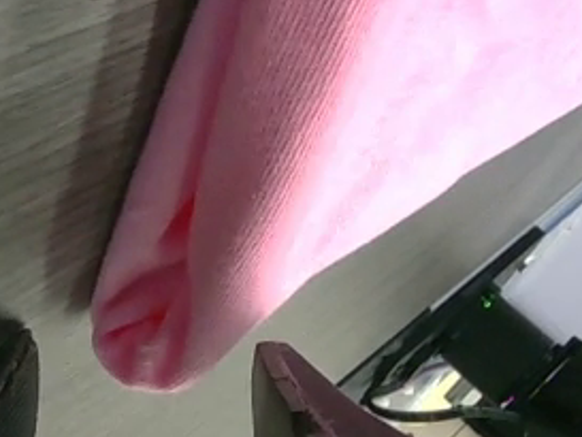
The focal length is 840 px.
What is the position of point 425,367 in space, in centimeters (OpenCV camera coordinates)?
(9.4, 10.6, 61.3)

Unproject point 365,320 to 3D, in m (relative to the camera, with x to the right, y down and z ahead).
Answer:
(0.035, 0.050, 0.415)

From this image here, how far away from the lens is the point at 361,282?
0.341 meters

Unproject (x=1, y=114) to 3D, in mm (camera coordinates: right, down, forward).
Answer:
(-36, -13, 99)

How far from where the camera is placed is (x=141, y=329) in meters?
0.150

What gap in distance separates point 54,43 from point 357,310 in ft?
0.954

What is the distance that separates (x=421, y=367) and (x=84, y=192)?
0.504m

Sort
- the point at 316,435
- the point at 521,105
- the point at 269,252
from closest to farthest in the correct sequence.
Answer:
the point at 316,435, the point at 269,252, the point at 521,105

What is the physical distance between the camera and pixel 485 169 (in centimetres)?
36.5

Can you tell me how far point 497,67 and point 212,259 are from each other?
3.62 inches

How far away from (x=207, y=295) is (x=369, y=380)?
17.14 inches

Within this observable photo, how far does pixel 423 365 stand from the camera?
60.6cm

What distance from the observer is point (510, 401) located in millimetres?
585

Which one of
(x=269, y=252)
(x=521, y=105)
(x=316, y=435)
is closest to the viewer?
(x=316, y=435)

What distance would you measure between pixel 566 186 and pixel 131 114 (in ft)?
1.828

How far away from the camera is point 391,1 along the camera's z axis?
0.346ft

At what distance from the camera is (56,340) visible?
0.157m

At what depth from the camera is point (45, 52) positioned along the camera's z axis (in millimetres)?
98

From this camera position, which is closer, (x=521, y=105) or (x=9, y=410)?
(x=9, y=410)

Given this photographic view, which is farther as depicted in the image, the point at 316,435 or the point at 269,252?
the point at 269,252

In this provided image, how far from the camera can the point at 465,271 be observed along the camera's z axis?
1.854 ft

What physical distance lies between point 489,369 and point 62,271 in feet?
1.631
